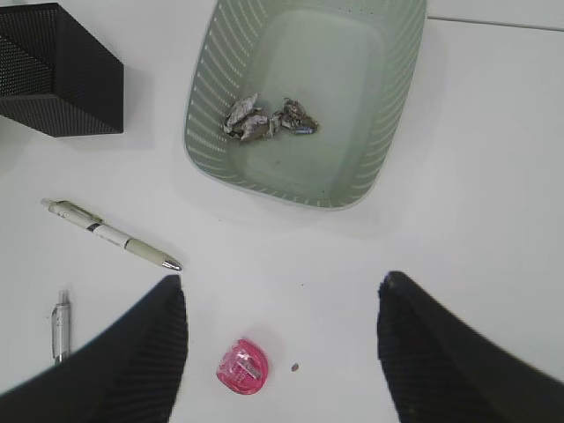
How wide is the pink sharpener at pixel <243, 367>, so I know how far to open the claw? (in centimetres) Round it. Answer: My estimate is 4 cm.
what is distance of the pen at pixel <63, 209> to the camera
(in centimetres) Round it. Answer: Close to 41 cm.
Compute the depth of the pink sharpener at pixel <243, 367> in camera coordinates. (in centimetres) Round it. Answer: The depth is 37 cm.
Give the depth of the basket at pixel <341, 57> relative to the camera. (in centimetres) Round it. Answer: About 41 cm.
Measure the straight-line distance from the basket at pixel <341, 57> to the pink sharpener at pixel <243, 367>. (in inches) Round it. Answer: 12 in or so.
